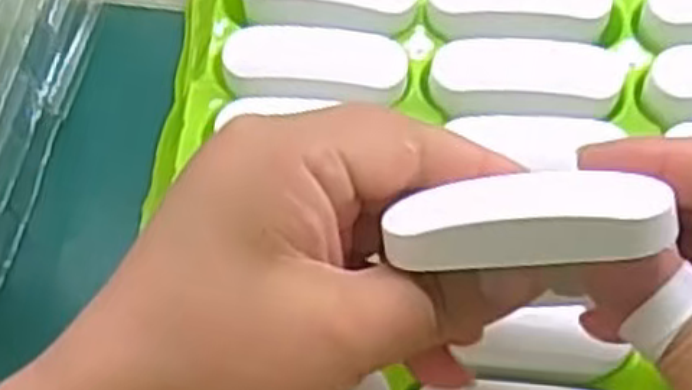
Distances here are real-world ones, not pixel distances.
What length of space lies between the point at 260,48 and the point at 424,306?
6.07 inches

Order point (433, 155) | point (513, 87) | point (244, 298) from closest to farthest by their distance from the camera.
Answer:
point (244, 298) → point (433, 155) → point (513, 87)

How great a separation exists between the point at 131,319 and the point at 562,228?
3.95 inches

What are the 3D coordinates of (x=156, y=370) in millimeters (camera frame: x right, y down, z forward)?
(-43, 40, 230)

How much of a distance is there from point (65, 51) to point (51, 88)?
0.066 ft

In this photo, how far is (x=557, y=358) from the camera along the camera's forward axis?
0.33 meters

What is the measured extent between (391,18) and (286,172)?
0.16m

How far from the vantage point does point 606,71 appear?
36.9 centimetres

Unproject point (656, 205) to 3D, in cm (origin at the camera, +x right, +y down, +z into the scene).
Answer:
(6.9, 0.3, 23.5)

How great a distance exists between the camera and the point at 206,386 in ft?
0.75

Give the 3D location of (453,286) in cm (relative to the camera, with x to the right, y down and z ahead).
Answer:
(2.6, 2.2, 25.0)

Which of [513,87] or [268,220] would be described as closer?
[268,220]

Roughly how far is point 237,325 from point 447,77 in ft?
0.54

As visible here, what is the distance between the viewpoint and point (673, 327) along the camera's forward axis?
0.778 feet

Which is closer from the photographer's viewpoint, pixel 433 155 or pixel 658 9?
pixel 433 155

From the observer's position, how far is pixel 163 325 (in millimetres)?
232

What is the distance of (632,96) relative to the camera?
0.38 meters

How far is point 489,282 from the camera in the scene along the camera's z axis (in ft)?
0.82

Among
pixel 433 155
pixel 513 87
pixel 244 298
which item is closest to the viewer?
pixel 244 298

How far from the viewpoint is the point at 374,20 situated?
15.14 inches

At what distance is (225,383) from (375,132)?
0.07 metres

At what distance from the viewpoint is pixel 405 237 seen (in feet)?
0.81

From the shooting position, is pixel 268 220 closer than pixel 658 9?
Yes
